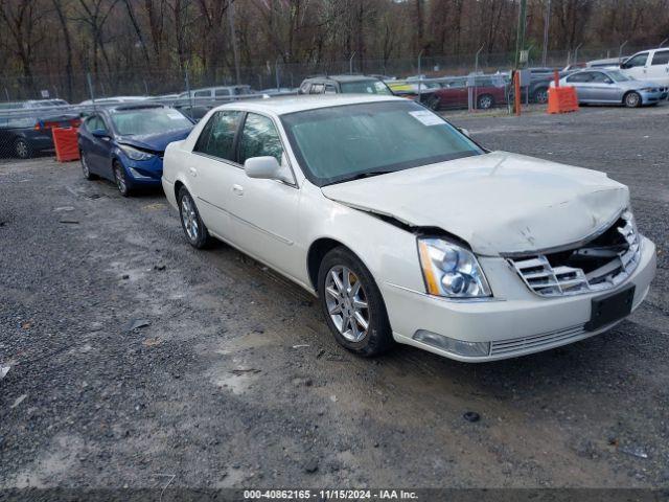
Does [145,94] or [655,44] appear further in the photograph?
[655,44]

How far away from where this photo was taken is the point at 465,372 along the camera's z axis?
11.4 feet

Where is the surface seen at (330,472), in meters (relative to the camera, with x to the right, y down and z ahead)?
(-0.02, 1.06, 2.71)

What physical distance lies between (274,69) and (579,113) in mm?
14382

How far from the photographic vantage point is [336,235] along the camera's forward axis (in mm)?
3551

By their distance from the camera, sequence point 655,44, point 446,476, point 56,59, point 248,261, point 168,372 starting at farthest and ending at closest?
point 655,44 > point 56,59 > point 248,261 > point 168,372 > point 446,476

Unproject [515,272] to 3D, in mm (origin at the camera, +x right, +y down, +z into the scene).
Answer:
(937, 111, 2914)

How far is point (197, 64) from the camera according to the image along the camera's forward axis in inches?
1651

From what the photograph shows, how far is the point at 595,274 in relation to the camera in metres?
3.09

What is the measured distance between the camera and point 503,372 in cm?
344

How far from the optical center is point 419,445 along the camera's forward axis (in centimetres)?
286

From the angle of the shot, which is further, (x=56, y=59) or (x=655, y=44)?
(x=655, y=44)

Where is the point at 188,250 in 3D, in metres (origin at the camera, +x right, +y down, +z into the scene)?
(-1.63, -0.01, 6.30)

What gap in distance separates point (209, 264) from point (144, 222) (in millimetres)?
2465

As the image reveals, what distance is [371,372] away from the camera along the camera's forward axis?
3.54 meters

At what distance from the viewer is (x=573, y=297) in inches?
116

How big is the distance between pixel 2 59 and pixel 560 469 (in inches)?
1771

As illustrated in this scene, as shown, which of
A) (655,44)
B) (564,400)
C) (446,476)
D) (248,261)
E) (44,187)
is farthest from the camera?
(655,44)

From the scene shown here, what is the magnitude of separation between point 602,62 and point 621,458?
33.7 meters

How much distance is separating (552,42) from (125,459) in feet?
216

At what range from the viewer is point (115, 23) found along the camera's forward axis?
141 ft

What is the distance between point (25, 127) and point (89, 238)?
435 inches
